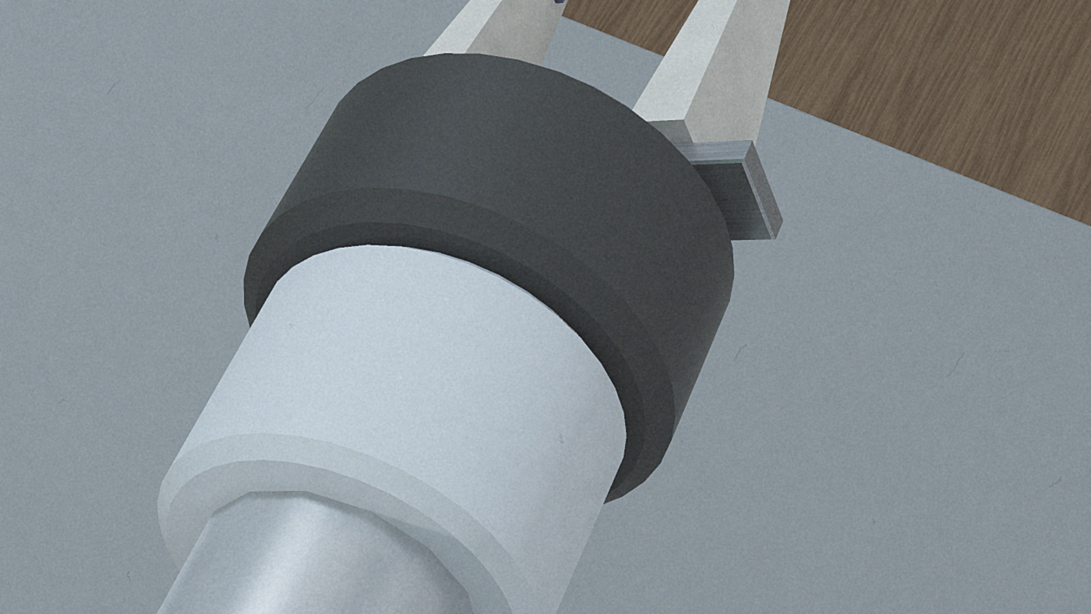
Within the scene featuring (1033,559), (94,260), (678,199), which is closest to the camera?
(678,199)

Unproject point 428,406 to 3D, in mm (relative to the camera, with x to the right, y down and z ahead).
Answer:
(-18, 16, 430)

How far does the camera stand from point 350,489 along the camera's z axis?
1.393 feet

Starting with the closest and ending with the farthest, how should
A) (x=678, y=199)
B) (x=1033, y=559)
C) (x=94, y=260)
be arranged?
(x=678, y=199)
(x=1033, y=559)
(x=94, y=260)

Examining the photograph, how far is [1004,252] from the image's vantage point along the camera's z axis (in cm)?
87.0

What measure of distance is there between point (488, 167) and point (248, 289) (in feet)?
0.181

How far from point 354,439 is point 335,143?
71mm

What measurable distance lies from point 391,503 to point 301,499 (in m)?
0.015

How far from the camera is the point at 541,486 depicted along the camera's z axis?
43.7cm

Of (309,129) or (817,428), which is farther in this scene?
(309,129)

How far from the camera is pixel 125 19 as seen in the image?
92.0cm

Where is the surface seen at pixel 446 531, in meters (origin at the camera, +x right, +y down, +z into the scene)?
(-0.015, 0.035, 0.424)

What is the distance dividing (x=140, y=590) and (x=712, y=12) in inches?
14.29

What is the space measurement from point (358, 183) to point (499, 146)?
25 millimetres

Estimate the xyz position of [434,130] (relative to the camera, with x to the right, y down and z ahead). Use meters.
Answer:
(-0.019, -0.030, 0.462)

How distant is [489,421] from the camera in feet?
1.422

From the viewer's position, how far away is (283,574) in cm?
41.8

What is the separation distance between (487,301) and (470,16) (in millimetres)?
112

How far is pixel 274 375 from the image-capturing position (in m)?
0.437

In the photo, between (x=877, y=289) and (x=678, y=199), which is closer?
(x=678, y=199)

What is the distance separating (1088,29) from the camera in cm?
187.8

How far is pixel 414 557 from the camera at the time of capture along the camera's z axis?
16.78 inches
